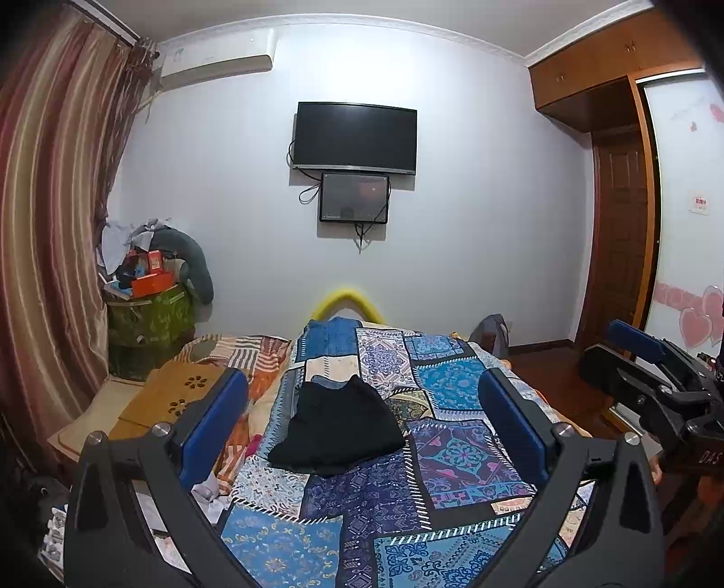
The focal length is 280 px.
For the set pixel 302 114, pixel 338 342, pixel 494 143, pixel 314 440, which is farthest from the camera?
pixel 494 143

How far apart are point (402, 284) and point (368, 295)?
22.5cm

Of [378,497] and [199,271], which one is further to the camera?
[199,271]

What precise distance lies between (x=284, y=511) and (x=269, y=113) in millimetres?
1836

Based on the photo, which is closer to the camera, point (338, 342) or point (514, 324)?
point (338, 342)

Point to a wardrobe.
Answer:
(679, 203)

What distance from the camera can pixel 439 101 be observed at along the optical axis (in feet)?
4.77

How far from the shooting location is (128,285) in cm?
109.2

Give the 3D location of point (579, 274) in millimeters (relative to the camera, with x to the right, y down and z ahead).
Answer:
(1930, -156, 1929)

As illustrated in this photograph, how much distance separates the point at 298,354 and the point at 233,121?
4.846 ft

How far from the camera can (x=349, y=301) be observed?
1.72 metres

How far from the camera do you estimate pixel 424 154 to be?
5.074ft

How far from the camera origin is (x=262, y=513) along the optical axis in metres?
0.32

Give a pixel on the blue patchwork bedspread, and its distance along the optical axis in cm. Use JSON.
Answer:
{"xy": [407, 506], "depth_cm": 30.2}

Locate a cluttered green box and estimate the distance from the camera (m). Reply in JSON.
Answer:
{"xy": [150, 311], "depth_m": 1.130}

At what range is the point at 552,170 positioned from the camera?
165.1cm

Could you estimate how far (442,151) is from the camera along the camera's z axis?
1.55 metres

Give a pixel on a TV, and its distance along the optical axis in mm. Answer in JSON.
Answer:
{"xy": [355, 137], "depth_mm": 1415}

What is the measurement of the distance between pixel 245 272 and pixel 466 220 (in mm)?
1447

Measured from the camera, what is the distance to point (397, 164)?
1.48 metres

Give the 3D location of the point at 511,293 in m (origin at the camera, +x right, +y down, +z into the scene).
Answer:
(1.100, 0.012, 1.872)
